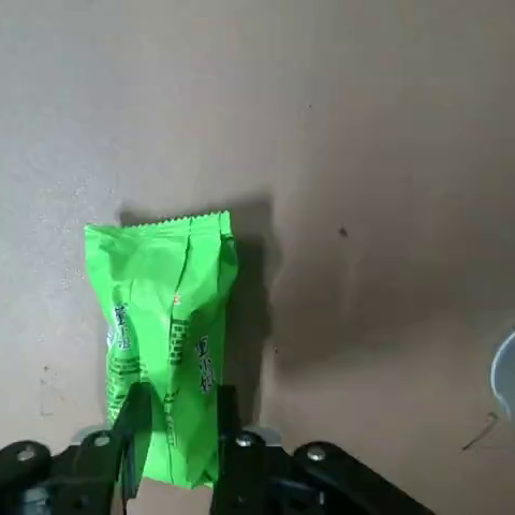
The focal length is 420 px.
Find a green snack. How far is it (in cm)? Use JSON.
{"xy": [161, 278], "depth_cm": 14.0}
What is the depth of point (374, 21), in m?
0.129
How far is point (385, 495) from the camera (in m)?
0.086
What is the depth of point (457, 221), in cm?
14.0
